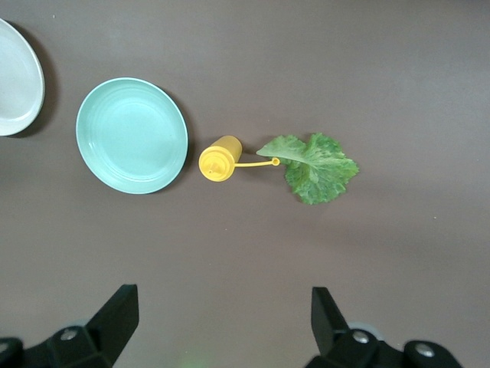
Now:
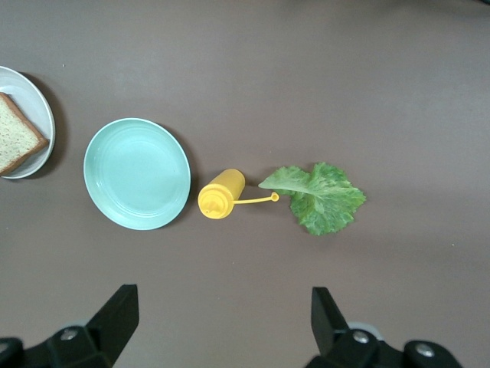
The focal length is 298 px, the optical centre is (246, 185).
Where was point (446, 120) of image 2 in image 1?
[440, 97]
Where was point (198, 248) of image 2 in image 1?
[192, 214]
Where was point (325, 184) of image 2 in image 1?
[321, 154]
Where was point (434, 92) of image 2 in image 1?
[431, 68]
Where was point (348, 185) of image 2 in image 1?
[343, 156]
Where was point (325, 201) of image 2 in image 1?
[320, 171]
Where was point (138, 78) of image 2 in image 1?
[136, 36]
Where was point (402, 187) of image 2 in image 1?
[393, 161]
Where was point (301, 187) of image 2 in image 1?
[297, 156]
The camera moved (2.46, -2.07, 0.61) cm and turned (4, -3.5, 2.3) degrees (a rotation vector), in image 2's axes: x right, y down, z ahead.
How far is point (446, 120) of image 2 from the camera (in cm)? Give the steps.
Same point in image 1: (440, 97)
Lens distortion: small
Corrected for the turn = (440, 97) rotated by (-4, 3.5, -2.3) degrees = (459, 108)
Shift in x = 459 − 446 = 13 px
Pixels from centre = 459 − 246 = 213 px
Depth = (focal length × move right − pixels from centre × move ahead) / shift = (298 × 2.46 − 213 × 0.61) / 13 = (733.08 − 129.93) / 13 = 603.15 / 13 = 46.4 cm
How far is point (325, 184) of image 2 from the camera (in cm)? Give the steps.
Same point in image 1: (321, 154)
Lens distortion: small
Corrected for the turn = (321, 154) rotated by (-4, 3.5, -2.3) degrees = (339, 171)
Shift in x = 339 − 325 = 14 px
Pixels from centre = 339 − 246 = 93 px
Depth = (focal length × move right − pixels from centre × move ahead) / shift = (298 × 2.46 − 93 × 0.61) / 14 = (733.08 − 56.73) / 14 = 676.35 / 14 = 48.3 cm
